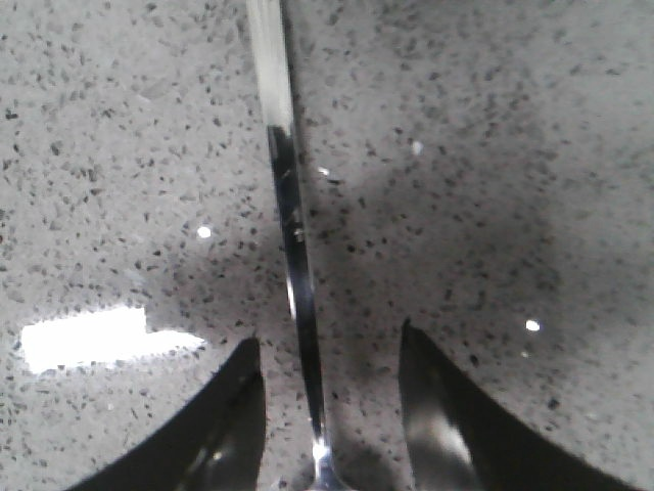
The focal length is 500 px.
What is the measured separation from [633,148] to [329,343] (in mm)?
102

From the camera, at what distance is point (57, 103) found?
13.5 cm

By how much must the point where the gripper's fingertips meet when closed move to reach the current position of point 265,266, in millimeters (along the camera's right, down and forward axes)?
(-20, -23, 26)

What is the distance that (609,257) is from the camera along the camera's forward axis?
5.74 inches

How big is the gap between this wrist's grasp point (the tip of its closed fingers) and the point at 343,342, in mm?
29

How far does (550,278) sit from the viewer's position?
0.146m

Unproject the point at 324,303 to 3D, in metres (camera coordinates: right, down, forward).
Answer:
(0.000, 0.020, 0.144)

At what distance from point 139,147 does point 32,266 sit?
0.145 feet

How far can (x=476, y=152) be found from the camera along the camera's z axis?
0.462ft

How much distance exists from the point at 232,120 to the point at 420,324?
7.8 cm

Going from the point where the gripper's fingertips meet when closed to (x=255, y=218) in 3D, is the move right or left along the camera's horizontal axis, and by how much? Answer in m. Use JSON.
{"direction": "left", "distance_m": 0.022}

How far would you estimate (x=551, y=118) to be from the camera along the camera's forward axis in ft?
0.461

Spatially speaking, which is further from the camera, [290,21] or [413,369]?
[290,21]

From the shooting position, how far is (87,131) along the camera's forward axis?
136 mm

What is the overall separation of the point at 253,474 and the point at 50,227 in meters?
0.087

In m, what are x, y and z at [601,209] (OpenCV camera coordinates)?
(0.079, -0.007, 0.144)

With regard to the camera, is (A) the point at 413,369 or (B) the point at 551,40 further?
(B) the point at 551,40

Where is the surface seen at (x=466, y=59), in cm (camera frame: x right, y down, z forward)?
(3.9, -4.7, 13.8)

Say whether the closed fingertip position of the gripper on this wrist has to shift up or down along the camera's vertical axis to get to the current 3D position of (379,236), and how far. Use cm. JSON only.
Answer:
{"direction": "up", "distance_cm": 3.1}

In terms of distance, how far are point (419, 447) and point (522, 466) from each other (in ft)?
0.131

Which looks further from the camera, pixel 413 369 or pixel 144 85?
pixel 144 85

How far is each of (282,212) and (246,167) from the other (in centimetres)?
1.6

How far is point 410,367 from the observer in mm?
106

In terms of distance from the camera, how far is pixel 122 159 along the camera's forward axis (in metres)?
0.137

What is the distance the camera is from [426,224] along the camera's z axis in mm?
143
